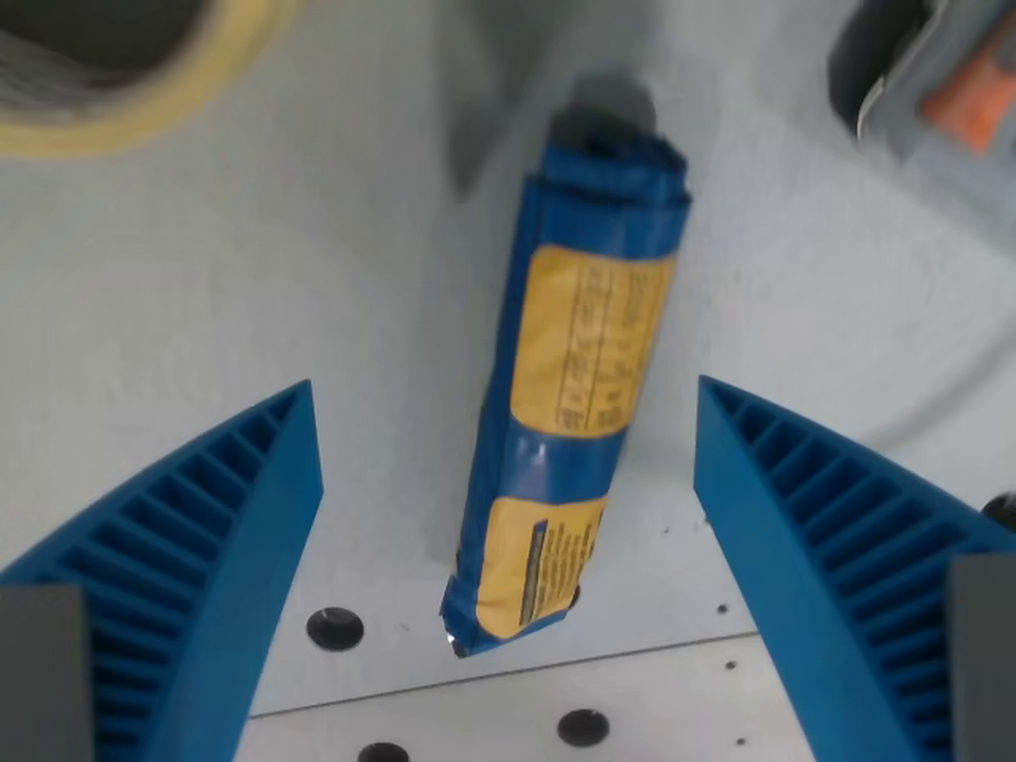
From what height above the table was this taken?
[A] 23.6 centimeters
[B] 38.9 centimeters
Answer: A
